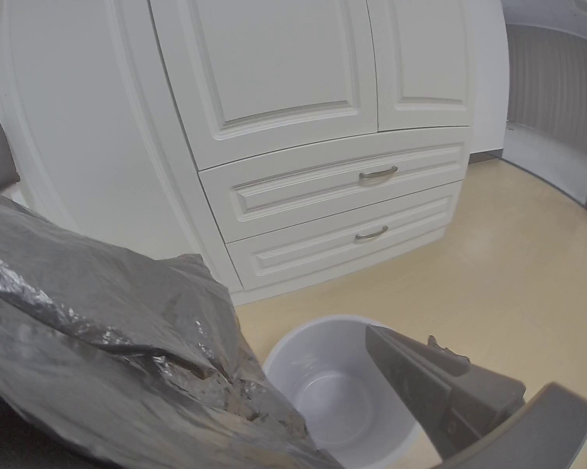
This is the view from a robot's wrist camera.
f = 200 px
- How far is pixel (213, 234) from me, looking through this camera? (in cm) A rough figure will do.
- 44 cm
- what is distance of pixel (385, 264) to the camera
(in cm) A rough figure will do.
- 70 cm
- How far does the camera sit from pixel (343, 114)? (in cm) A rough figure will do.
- 38 cm
